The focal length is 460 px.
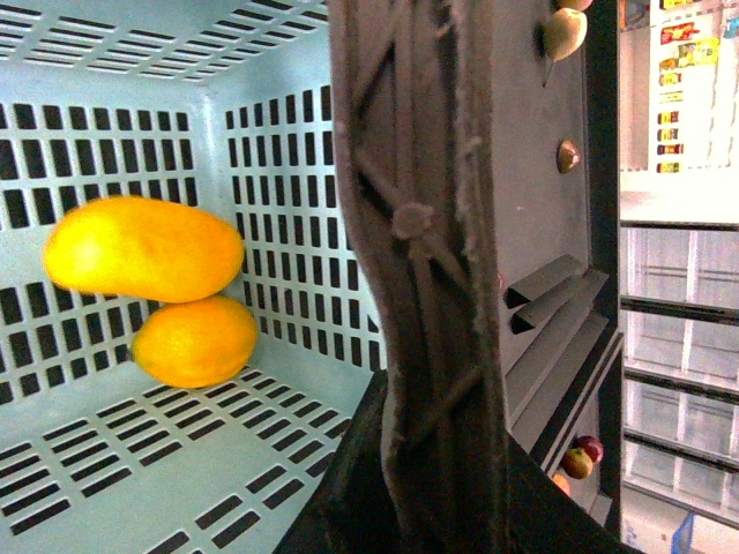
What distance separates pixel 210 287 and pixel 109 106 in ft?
0.41

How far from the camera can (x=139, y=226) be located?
0.27m

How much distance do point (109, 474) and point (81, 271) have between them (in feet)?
0.37

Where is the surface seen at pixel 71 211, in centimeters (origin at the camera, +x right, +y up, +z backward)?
(-17.2, 4.1, -26.4)

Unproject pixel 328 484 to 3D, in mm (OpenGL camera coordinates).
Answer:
(-6, -32, -73)

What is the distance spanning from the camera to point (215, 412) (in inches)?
11.38

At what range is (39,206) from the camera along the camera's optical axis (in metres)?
0.26

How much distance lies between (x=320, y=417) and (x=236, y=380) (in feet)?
0.24

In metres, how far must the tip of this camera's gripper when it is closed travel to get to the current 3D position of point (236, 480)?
0.18

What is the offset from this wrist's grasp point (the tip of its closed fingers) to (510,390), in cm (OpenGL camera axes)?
(27.5, -19.4, -81.7)

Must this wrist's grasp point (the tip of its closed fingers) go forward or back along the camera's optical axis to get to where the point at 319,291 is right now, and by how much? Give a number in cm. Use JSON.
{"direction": "forward", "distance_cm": 20.7}

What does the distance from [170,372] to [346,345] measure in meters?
0.12

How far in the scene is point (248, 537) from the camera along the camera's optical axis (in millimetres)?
216

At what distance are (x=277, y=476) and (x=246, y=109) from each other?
22.8cm

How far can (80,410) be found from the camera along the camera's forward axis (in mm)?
290

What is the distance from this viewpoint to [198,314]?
0.30 m

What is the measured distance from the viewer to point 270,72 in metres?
0.28

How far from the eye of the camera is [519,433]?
0.93m

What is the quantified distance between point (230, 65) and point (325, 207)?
11.1 cm

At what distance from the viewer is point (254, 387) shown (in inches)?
12.37

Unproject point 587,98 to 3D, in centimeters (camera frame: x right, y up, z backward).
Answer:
(52.8, 44.5, -110.5)

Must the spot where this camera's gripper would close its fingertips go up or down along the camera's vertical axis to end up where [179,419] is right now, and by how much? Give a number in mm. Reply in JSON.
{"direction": "down", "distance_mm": 63}
